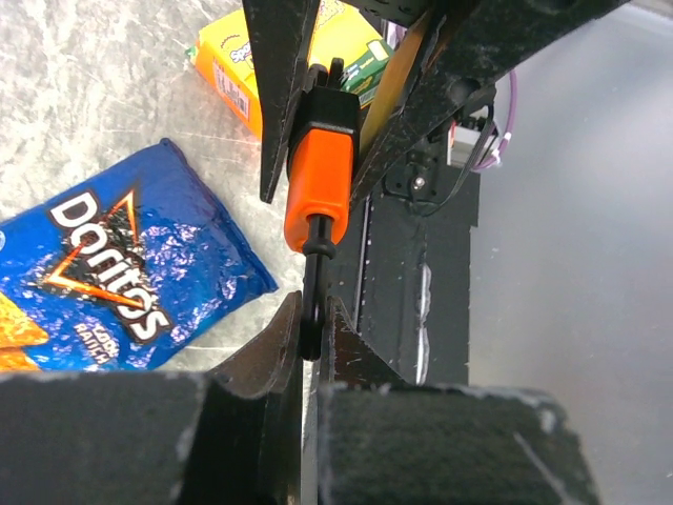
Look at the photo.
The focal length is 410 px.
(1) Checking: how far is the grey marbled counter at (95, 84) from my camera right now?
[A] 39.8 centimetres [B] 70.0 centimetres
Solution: A
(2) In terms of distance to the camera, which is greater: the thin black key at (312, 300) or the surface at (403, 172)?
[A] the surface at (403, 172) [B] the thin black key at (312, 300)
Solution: A
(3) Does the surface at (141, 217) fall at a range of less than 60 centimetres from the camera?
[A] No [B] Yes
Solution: B
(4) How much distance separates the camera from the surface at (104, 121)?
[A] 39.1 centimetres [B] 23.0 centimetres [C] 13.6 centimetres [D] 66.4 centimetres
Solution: A
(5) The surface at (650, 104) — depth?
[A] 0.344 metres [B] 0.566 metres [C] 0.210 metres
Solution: B
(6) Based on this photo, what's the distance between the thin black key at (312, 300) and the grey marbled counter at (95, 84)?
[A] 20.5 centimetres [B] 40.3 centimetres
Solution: B
